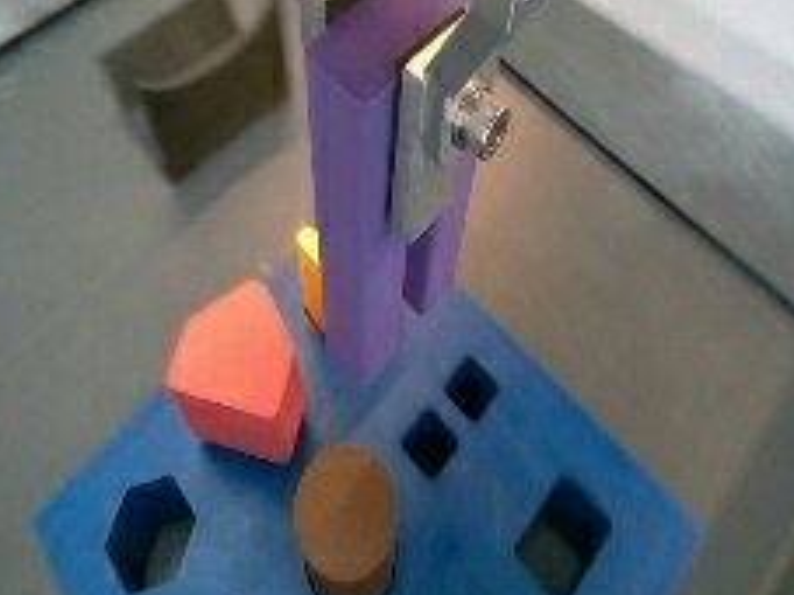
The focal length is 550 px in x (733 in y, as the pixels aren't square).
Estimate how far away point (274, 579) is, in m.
0.252
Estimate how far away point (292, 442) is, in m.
0.265
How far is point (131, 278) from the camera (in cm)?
39.4
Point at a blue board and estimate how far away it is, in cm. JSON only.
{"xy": [526, 481], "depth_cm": 26.5}
